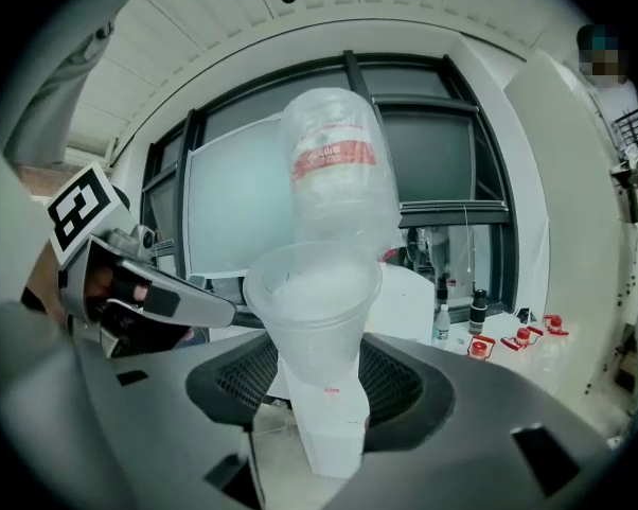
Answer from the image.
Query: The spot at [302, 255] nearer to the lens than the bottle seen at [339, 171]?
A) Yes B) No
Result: A
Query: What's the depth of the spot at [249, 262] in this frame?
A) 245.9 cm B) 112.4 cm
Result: B
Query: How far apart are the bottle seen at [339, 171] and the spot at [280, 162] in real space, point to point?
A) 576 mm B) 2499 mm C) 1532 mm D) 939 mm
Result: D
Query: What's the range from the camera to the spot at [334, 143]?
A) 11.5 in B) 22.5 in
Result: A
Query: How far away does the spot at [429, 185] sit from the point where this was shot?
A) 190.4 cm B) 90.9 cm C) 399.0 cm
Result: B
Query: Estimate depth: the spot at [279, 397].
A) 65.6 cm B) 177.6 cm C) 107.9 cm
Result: A
